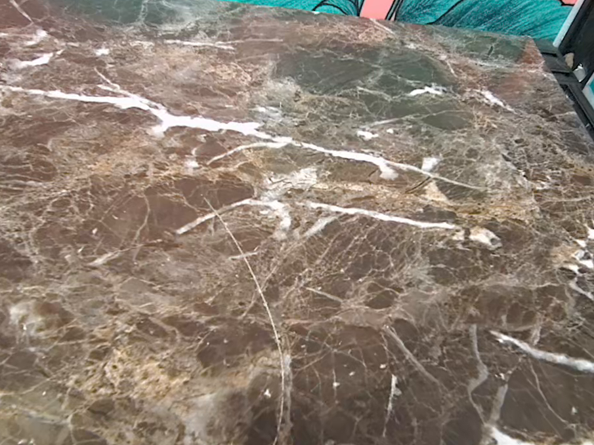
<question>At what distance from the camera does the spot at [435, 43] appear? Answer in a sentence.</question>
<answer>The range from the camera to the spot at [435, 43] is 35.9 cm.</answer>
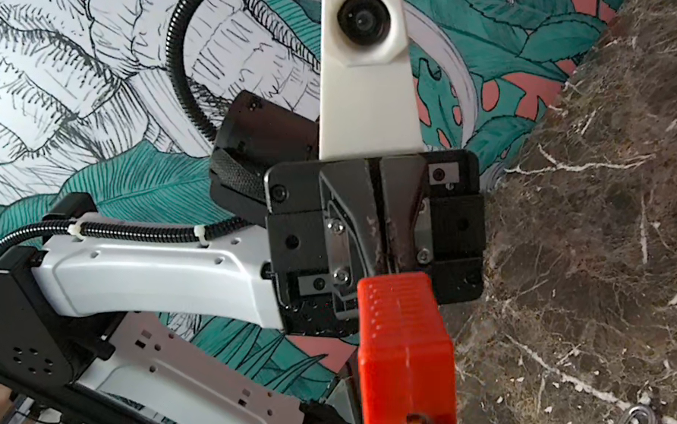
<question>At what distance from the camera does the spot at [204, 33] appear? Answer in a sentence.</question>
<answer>The range from the camera to the spot at [204, 33] is 75.1 cm.</answer>
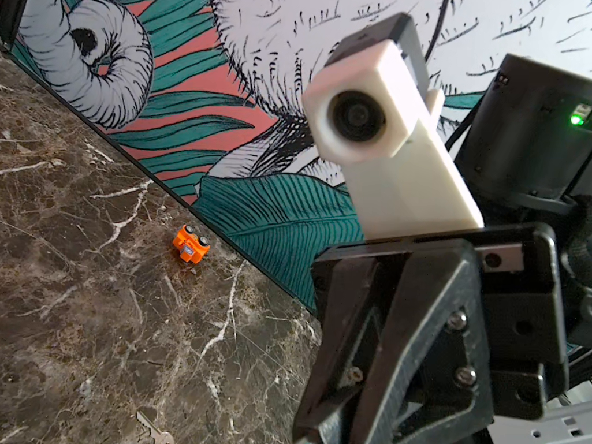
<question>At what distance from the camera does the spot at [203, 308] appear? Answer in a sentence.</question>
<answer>The range from the camera to the spot at [203, 308] is 45.5 cm.</answer>
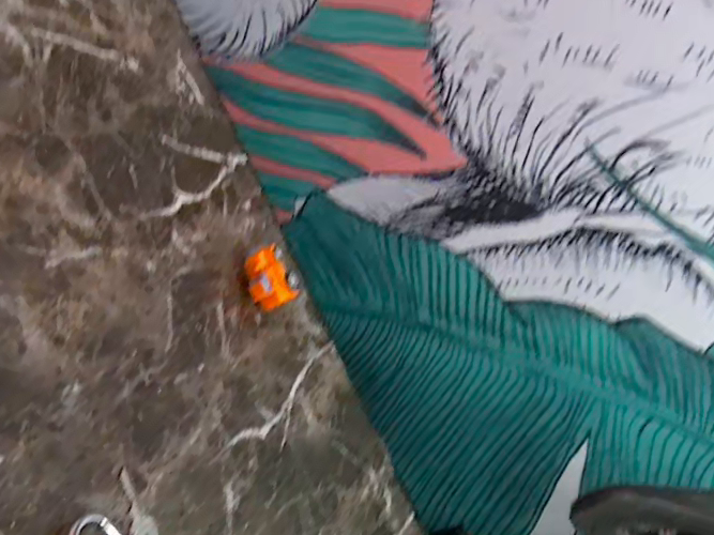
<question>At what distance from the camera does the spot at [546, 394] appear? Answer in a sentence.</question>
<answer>The range from the camera to the spot at [546, 394] is 69.0 cm.</answer>
